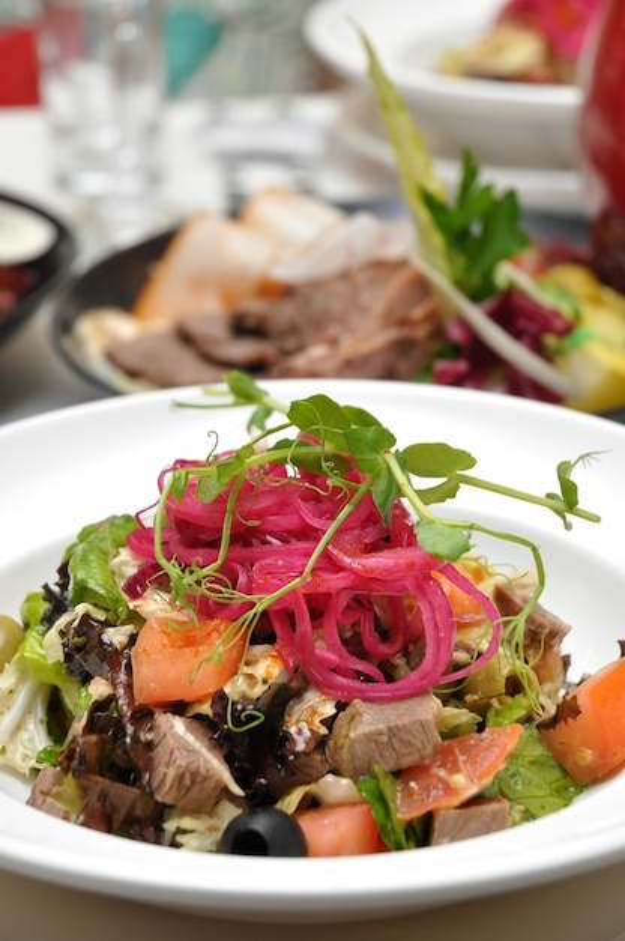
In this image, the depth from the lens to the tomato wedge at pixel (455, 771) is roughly 0.552m.
